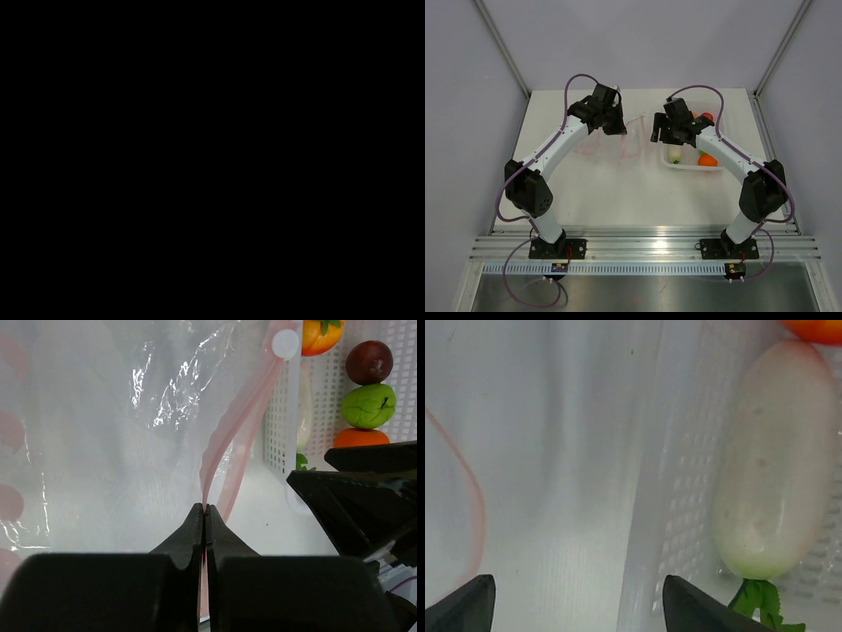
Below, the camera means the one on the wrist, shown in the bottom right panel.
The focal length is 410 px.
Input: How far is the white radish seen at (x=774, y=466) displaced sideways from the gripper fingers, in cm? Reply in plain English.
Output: The side offset from the fingertips to the white radish seen at (x=774, y=466) works out to 10 cm right.
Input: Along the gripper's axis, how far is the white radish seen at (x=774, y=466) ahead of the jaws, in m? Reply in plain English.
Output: In the gripper's forward direction, the gap from the tips to the white radish seen at (x=774, y=466) measures 0.07 m.
